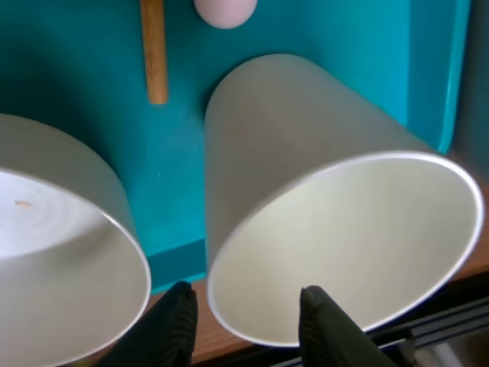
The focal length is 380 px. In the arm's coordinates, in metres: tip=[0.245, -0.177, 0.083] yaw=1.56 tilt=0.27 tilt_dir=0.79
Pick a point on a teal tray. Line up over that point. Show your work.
Teal tray: at (7, 29)
Where the gripper would land: (239, 270)
Gap right in the picture ≈ -0.064 m
Gap up in the picture ≈ 0.045 m
Picture right, in the arm's axes = (cos(yaw), sin(yaw)) = (cos(1.56), sin(1.56)) = (0.011, 1.000)
Picture up, in the arm's axes = (-sin(yaw), cos(yaw)) = (-1.000, 0.011)
Move = gap right × picture right + gap up × picture up = -0.064 × (0.011, 1.000) + 0.045 × (-1.000, 0.011) = (-0.046, -0.064) m
New position = tip + move = (0.245, -0.177) + (-0.046, -0.064) = (0.199, -0.241) m
Length of the move = √((-0.046)² + (-0.064)²) = 0.079 m
Already lined up (within 0.02 m)? 0.079 ≥ 0.02, so no
